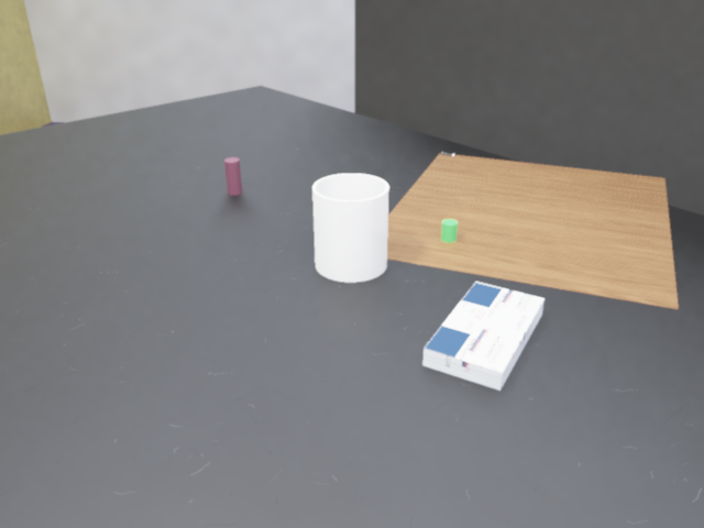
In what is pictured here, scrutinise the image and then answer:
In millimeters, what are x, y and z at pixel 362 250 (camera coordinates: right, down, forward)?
(12, -16, 746)

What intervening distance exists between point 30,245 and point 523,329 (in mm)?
646

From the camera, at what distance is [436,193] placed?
3.312ft

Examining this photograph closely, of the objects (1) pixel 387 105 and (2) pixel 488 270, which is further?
(1) pixel 387 105

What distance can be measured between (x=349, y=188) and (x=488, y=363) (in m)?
0.309

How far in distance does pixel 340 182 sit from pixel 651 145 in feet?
2.650

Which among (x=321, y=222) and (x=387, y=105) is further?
(x=387, y=105)

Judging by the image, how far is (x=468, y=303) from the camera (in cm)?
68.0

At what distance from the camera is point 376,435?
1.765 feet

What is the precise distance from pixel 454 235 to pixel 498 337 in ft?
0.825

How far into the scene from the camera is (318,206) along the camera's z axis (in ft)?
2.424

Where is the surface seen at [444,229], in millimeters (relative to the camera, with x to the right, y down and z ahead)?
(123, -46, 848)

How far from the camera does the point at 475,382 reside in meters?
0.597

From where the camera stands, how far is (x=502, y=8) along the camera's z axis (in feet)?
4.768

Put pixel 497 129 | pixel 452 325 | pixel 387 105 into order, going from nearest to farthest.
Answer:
pixel 452 325 < pixel 497 129 < pixel 387 105

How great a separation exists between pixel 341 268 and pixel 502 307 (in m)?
0.193

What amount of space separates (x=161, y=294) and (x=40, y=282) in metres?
0.157

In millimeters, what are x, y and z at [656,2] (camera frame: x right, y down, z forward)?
(567, -487, 1206)

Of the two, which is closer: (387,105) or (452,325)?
(452,325)

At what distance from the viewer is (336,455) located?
51.7cm

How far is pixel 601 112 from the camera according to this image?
1.356 metres

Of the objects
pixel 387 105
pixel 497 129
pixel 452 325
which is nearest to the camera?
pixel 452 325

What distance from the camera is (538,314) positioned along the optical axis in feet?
2.220
